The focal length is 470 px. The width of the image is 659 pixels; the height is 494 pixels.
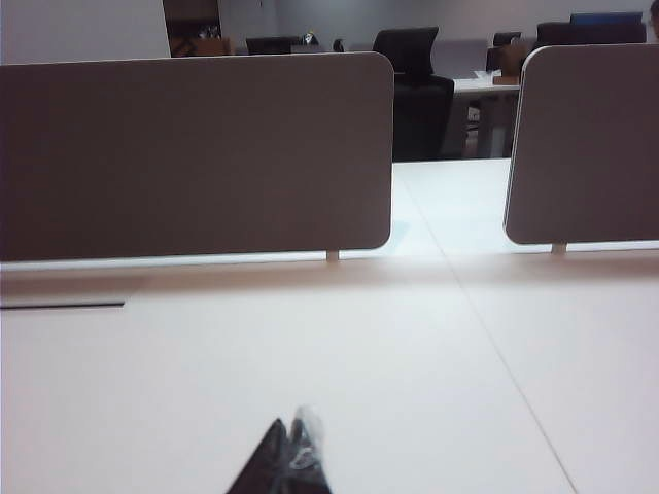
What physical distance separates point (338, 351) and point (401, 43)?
66.54 inches

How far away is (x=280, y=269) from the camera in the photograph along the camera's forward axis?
0.823m

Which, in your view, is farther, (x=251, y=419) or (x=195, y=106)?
(x=195, y=106)

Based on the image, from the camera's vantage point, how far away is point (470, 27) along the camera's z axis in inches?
169.31

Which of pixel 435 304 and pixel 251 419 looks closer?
pixel 251 419

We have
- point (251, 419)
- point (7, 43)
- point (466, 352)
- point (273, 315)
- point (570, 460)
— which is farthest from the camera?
point (7, 43)

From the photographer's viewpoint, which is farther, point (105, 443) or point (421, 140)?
point (421, 140)

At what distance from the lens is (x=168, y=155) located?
28.95 inches

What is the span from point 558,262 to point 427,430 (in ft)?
1.582

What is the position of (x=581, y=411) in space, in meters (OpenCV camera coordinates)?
(0.257, 0.174, 0.493)

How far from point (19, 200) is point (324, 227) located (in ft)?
1.628

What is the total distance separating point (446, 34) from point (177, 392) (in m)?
4.491

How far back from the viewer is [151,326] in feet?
2.168

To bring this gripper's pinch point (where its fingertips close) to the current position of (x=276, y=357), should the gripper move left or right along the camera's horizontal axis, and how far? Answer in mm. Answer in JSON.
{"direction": "left", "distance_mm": 65}

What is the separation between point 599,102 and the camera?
2.387 feet

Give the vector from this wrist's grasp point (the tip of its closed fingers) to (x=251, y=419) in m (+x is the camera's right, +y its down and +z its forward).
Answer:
(-0.079, 0.145, 0.396)

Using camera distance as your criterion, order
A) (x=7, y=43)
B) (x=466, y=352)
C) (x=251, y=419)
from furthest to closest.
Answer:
(x=7, y=43) > (x=466, y=352) > (x=251, y=419)

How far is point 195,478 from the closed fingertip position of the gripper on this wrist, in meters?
0.392

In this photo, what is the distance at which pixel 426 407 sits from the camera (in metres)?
0.502

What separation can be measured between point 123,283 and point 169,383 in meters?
0.302

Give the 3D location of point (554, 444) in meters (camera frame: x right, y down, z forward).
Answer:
(0.212, 0.192, 0.454)

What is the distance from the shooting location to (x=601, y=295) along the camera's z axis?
0.711 meters

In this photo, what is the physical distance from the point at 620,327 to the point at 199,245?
2.131 feet

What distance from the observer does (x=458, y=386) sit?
1.747 feet

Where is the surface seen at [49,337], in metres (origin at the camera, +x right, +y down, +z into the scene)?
(-0.389, 0.125, 0.641)

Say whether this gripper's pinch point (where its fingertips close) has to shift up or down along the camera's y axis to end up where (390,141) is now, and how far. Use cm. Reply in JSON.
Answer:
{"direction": "up", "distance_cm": 20.1}

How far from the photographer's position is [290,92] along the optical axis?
2.311 feet
